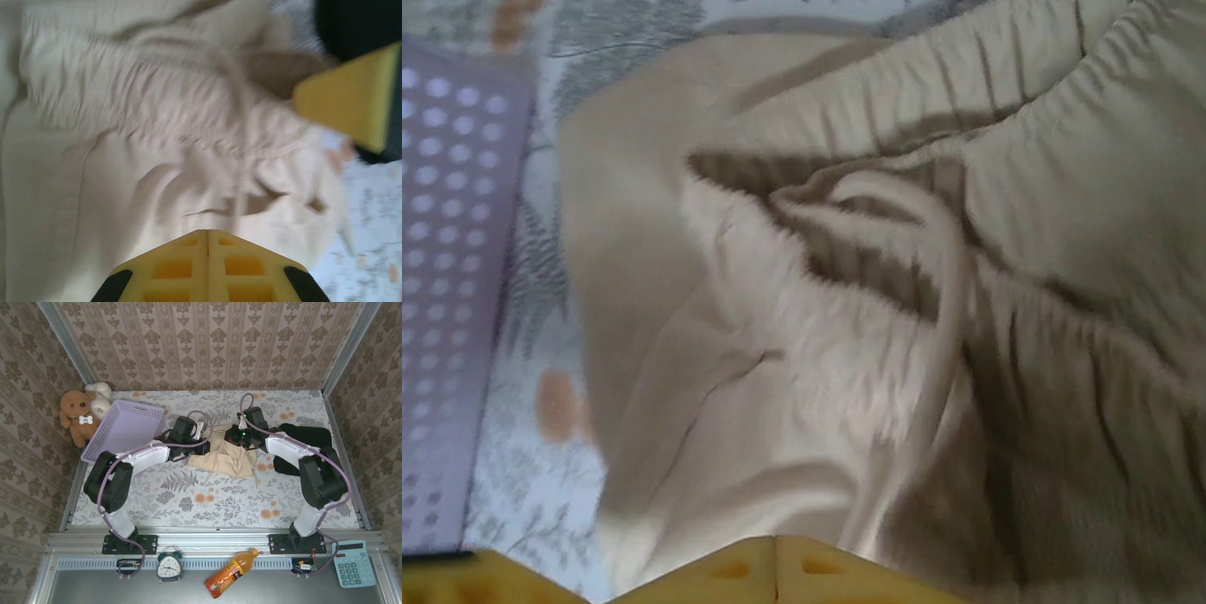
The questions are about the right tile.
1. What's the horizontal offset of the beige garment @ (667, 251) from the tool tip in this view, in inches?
1.5 inches to the left.
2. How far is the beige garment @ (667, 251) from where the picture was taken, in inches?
The depth is 9.4 inches.
